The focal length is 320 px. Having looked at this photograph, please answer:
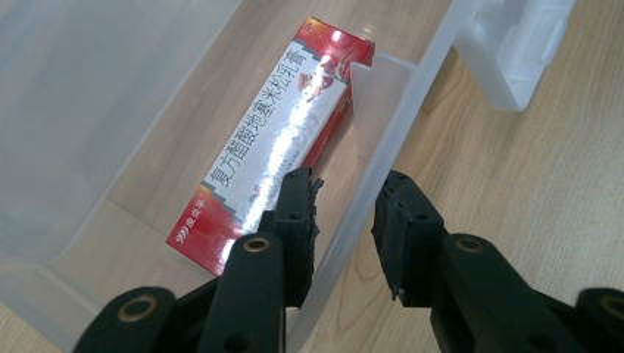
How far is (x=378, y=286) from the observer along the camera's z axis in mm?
165

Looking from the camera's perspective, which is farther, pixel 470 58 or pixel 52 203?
pixel 52 203

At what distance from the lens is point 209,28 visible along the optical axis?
217mm

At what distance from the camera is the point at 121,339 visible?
0.166 ft

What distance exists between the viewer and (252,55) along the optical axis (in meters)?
0.207

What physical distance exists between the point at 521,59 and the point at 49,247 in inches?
10.59

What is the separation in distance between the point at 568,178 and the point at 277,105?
15.7 cm

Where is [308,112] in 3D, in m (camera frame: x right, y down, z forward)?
(-0.002, -0.032, 0.161)

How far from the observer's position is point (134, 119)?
0.683 ft

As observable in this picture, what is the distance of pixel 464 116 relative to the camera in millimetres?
181

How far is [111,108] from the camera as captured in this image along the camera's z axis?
213mm

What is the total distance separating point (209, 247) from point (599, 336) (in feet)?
0.452

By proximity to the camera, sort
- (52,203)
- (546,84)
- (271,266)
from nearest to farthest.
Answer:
1. (271,266)
2. (546,84)
3. (52,203)

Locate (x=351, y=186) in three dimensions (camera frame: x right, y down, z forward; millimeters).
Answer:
(22, 5, 179)

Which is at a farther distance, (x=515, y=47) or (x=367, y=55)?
(x=367, y=55)

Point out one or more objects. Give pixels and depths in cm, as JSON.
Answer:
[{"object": "red medicine carton", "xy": [275, 140], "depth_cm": 15.9}]

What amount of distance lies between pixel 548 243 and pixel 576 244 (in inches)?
0.51

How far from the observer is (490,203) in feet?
0.551
